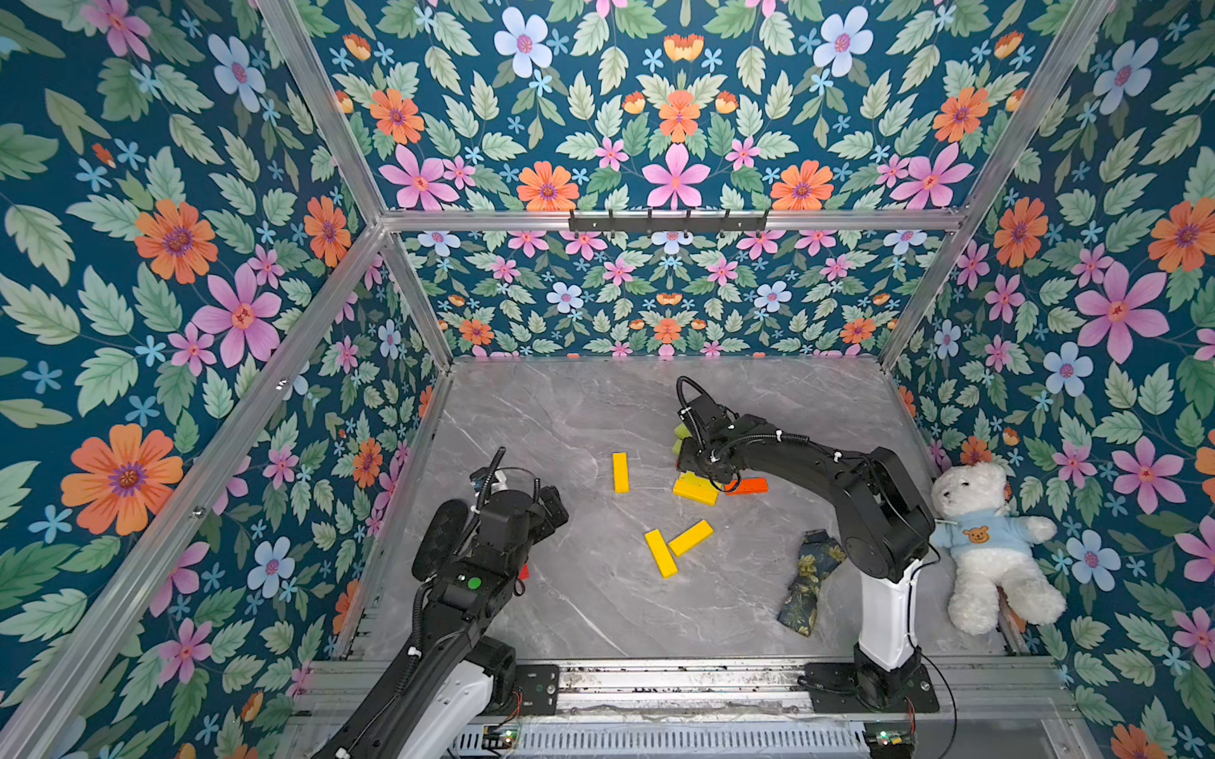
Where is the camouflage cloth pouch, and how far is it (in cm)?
(798, 610), 80.5 cm
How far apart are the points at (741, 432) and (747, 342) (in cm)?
58.8
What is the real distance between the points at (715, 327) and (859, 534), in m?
0.75
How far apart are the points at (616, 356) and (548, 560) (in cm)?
56.9
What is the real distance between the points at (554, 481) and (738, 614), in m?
0.45
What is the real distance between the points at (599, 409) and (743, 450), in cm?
51.5
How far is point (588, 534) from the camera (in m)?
0.93
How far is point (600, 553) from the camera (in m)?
0.90
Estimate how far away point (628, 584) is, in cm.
86.4
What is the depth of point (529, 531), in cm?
70.3
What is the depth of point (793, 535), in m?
0.92
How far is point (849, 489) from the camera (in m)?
0.52
